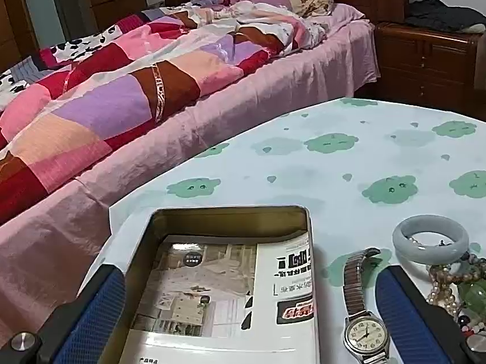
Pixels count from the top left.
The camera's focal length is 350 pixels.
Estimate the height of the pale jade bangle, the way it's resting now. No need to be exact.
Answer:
22 mm
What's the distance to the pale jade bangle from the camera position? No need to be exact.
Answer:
272 mm
